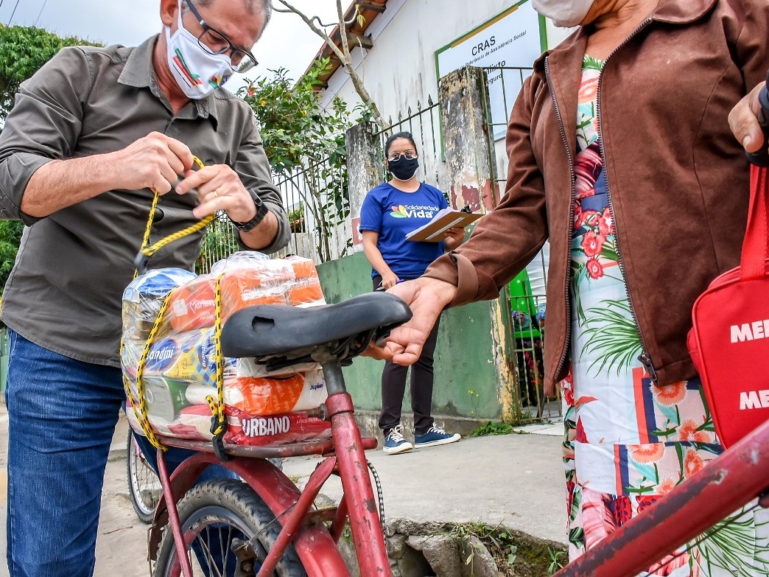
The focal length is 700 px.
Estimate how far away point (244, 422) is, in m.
1.367
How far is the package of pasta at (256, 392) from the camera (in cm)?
136.8
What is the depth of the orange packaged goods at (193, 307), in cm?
145.0
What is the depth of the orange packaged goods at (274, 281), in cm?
140.6
